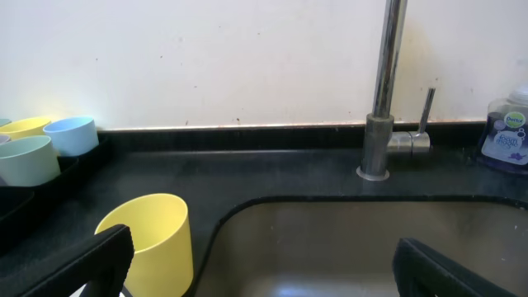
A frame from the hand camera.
> Suppose a calibration error shifted a marker from the yellow cup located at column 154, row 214 to the faucet. In which direction is the shift, right or left? Format: JSON
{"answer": "right"}
> After exchanging the positions of the yellow cup and the faucet, would the camera see the faucet as the nearer of the two? Format: JSON
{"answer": "yes"}
> If the yellow cup's image x-coordinate (increasing rightward) were mistakenly reported using the faucet's, would the value be too large or too small? Format: JSON
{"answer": "too large"}
> If the robot must leave behind whichever item appears nearer the bottom of the photo, which of the yellow cup or the faucet does it take? Format: JSON
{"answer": "the faucet"}
> If the two objects were slid sideways until they lined up along the camera's line of sight, which would block the other from view, the yellow cup or the faucet? Format: JSON
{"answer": "the yellow cup"}
> A card covers exactly one half of the image, left or right. Which half must it be if the part of the tray located at column 28, row 202 is hidden? Format: JSON
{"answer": "left"}
